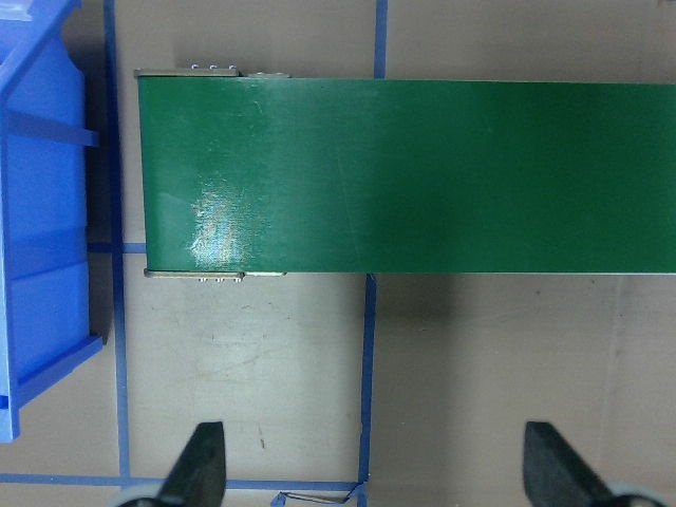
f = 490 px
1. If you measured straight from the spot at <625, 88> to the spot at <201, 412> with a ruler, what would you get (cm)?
46.8cm
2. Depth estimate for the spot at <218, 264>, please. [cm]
39.1cm
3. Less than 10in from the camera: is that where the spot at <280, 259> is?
no
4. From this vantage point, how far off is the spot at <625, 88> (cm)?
37.7cm
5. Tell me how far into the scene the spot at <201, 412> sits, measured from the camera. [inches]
18.9in
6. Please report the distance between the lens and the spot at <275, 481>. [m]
0.492m
